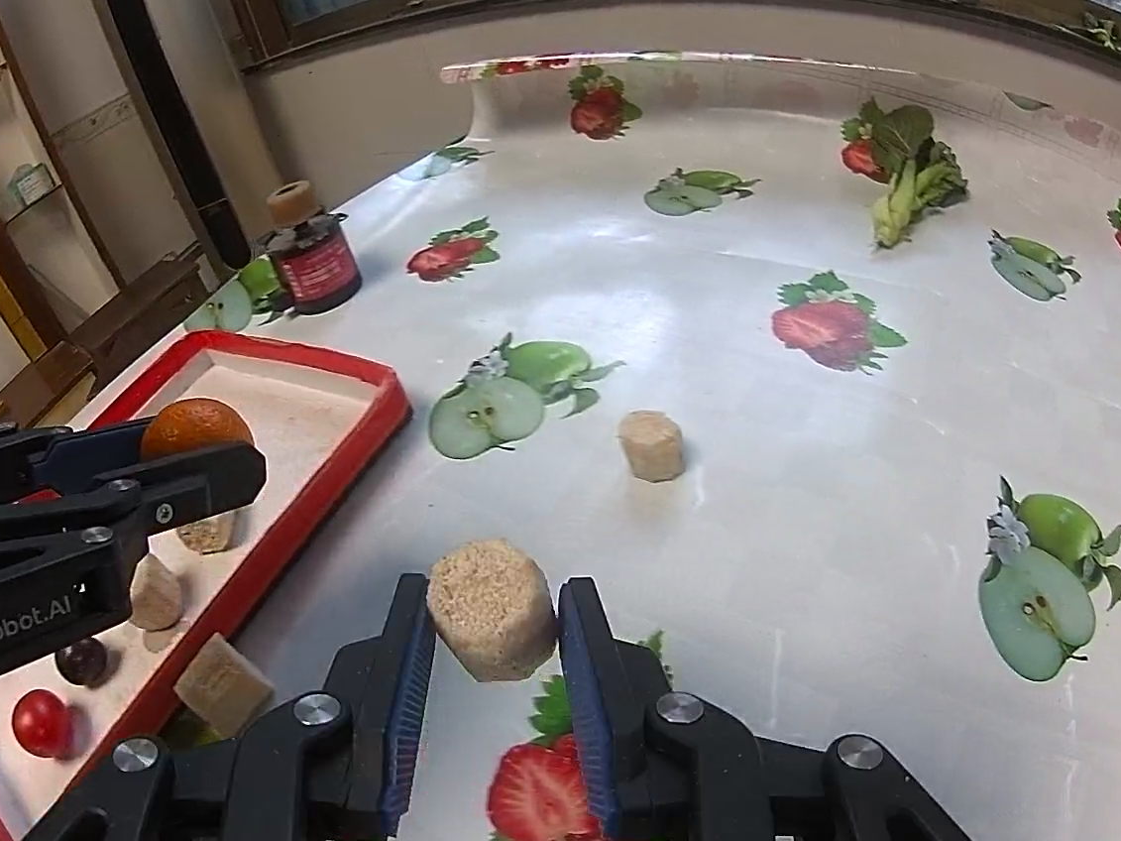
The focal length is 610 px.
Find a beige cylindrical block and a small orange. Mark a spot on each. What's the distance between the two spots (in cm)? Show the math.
Beige cylindrical block: pixel (654, 445), depth: about 23.2 cm
Small orange: pixel (191, 422), depth: about 16.8 cm
Difference in the image plane: about 15.4 cm
Depth difference = 23.2 - 16.8 = 6.4 cm
Straight-line distance = sqrt(difference in the image plane^2 + depth difference^2) = sqrt(15.4^2 + 6.4^2) = 16.7 cm
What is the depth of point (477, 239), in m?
0.446
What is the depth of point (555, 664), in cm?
20.3
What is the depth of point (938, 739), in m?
0.141
